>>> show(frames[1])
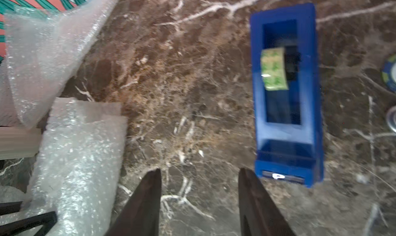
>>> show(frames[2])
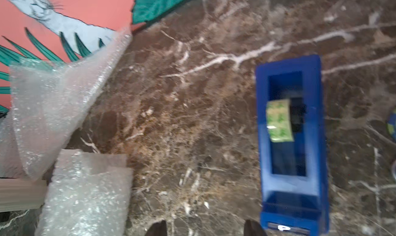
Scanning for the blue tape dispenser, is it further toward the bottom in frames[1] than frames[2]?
No.
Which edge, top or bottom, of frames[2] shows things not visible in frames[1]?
Top.
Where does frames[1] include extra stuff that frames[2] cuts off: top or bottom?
Bottom.
